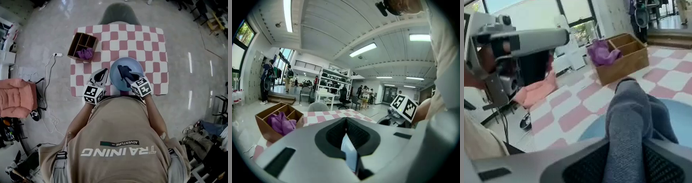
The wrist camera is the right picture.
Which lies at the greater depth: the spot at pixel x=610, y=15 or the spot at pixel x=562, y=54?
spot at pixel x=562, y=54
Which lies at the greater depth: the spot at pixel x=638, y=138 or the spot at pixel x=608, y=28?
spot at pixel x=608, y=28
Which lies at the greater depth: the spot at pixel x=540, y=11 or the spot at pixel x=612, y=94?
spot at pixel x=540, y=11
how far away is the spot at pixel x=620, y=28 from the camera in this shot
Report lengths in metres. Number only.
2.85
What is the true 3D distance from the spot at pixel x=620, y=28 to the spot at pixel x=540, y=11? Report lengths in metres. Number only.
2.17
